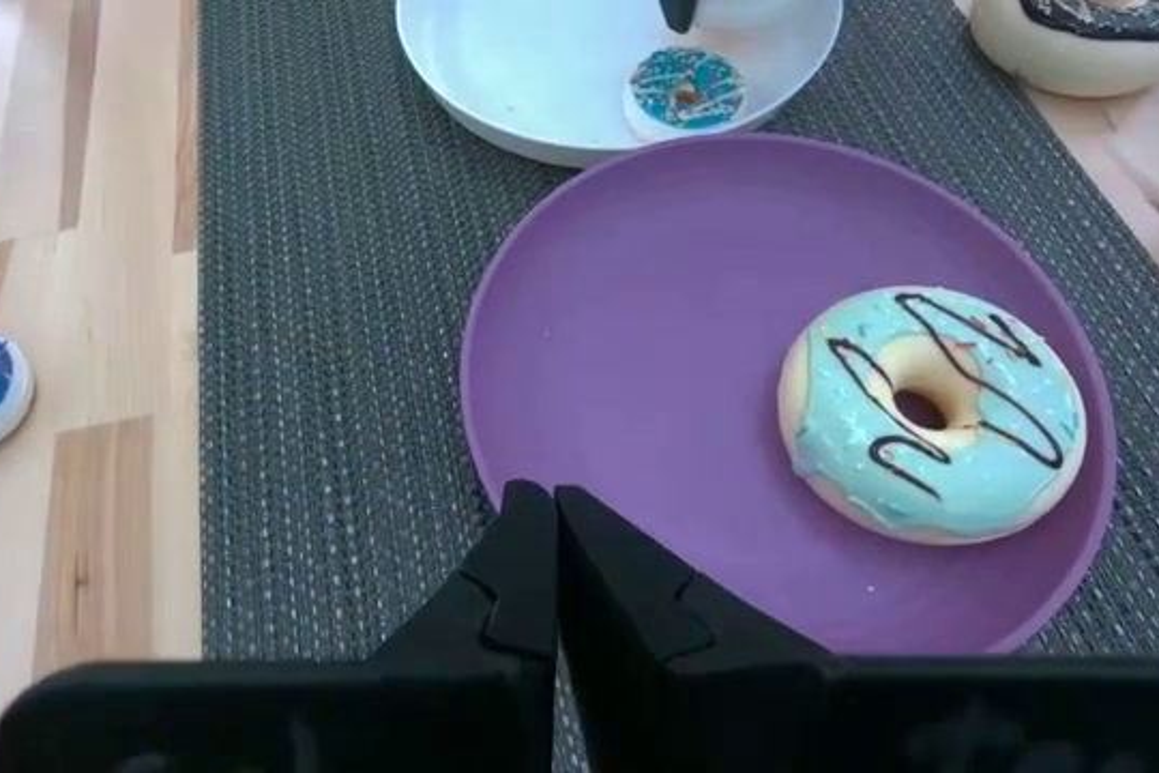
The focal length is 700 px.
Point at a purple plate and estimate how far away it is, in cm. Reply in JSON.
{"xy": [662, 278], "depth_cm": 26.2}
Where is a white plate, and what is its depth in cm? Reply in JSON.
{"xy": [522, 63], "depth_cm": 32.0}
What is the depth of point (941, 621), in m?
0.20
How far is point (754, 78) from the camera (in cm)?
29.3
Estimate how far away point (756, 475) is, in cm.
22.8
